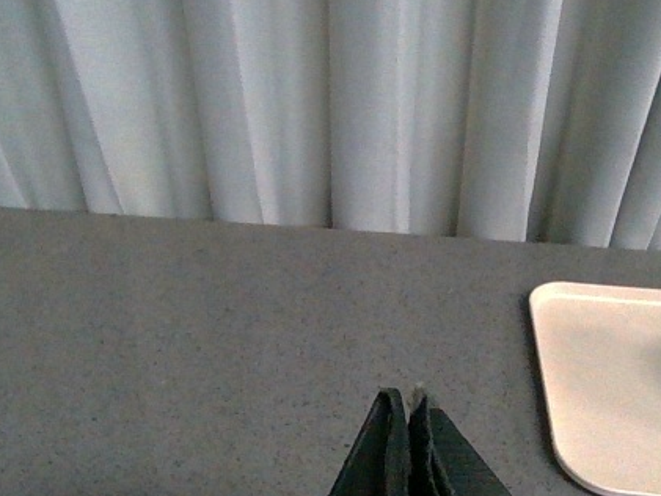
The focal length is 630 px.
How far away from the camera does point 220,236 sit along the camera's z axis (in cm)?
66.7

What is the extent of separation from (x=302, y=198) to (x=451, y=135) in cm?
17.1

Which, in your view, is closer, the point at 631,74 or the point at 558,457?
the point at 558,457

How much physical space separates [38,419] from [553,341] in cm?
38.4

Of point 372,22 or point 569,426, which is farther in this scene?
point 372,22

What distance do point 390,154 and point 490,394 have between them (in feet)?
0.879

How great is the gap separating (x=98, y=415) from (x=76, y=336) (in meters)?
0.104

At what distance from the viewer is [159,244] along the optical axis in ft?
2.140

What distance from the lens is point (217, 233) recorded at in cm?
67.4

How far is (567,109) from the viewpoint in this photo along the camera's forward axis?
1.923ft

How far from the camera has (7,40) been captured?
619 mm

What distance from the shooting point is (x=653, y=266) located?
60.0cm

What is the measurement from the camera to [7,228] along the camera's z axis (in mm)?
688

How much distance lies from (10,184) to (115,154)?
150 millimetres

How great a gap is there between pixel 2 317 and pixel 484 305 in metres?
0.411

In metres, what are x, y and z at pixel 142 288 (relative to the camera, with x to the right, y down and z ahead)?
(-0.171, 0.037, 0.574)

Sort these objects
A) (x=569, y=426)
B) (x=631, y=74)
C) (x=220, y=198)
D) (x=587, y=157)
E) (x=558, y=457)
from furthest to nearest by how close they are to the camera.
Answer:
(x=220, y=198)
(x=587, y=157)
(x=631, y=74)
(x=569, y=426)
(x=558, y=457)

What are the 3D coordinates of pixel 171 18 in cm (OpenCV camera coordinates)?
(-14.6, -21.2, 59.1)

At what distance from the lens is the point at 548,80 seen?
21.97 inches

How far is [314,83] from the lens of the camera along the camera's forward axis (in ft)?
2.000

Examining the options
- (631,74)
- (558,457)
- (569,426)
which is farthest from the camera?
(631,74)

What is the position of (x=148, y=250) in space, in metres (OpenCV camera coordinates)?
(-0.185, 0.003, 0.641)

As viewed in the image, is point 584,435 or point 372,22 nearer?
point 584,435
